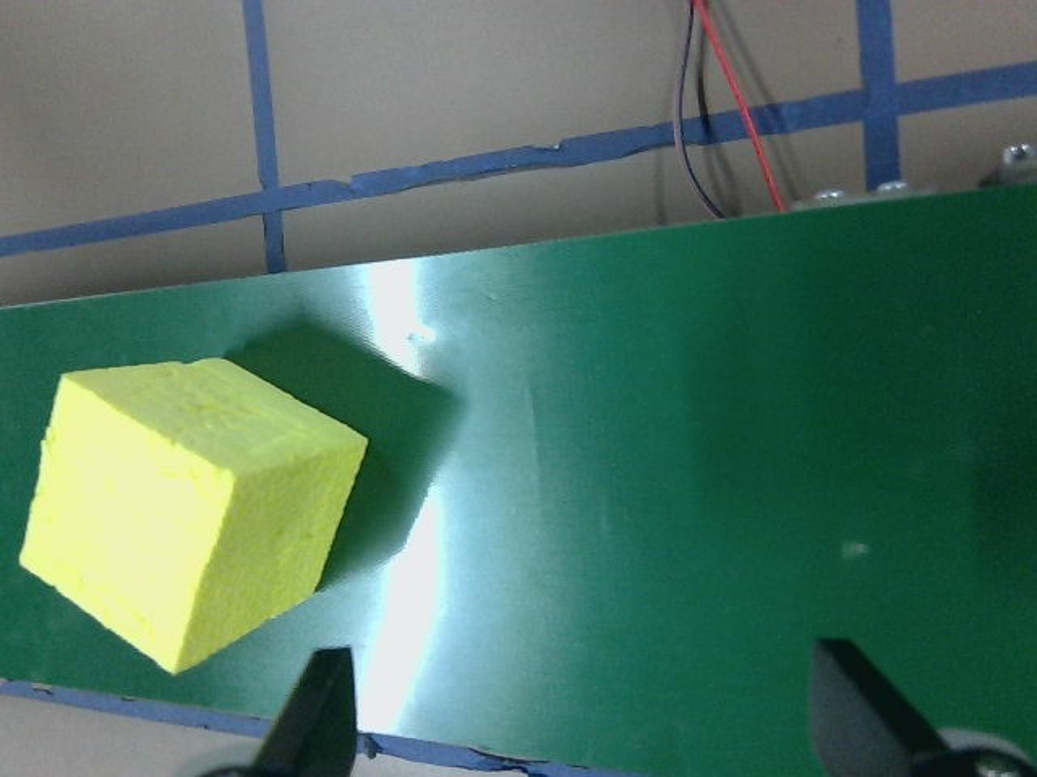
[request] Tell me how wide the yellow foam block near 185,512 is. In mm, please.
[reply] 84 mm
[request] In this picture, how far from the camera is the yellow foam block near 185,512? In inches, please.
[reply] 7.4 in
